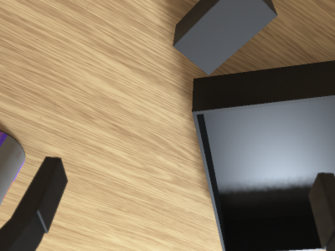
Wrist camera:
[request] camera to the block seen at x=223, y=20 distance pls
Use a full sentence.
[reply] From where the picture was taken, the block seen at x=223, y=20 is about 238 millimetres away.
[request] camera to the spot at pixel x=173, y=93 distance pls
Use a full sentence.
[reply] From where the picture was taken, the spot at pixel x=173, y=93 is about 329 millimetres away.
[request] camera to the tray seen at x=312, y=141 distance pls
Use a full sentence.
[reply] From where the picture was taken, the tray seen at x=312, y=141 is about 350 millimetres away.
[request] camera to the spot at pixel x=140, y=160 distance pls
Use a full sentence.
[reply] From where the picture was taken, the spot at pixel x=140, y=160 is about 393 millimetres away.
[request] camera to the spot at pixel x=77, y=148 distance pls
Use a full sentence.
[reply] From where the picture was taken, the spot at pixel x=77, y=148 is about 389 millimetres away.
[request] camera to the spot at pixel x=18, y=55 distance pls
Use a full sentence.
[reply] From where the picture was taken, the spot at pixel x=18, y=55 is about 316 millimetres away.
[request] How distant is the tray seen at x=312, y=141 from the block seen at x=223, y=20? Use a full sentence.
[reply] A string stretched from the block seen at x=223, y=20 to the tray seen at x=312, y=141 would measure 180 millimetres.
